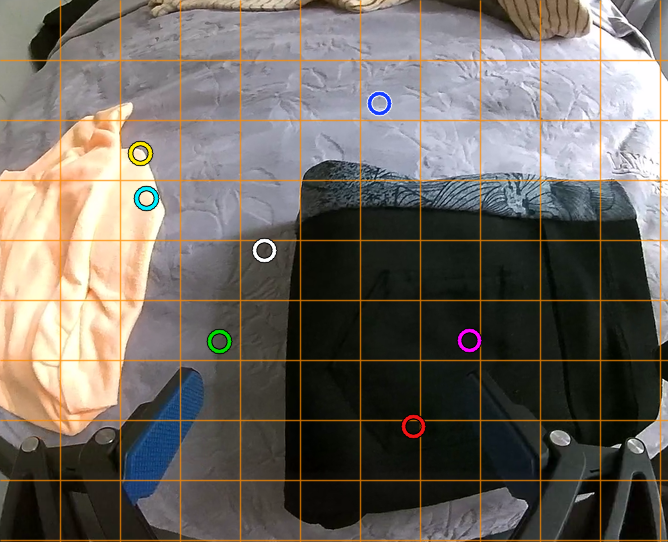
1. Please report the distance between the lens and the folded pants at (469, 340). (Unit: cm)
16.1 cm
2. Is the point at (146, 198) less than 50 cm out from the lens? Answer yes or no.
Yes
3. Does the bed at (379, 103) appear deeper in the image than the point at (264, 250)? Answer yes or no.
Yes
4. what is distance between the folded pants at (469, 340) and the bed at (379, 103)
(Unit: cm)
23.2 cm
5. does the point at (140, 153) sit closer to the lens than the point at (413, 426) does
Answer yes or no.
No
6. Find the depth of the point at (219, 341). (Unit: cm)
20.8 cm
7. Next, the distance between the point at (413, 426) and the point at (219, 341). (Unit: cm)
14.2 cm
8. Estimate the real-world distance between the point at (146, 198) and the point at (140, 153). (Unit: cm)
7.5 cm
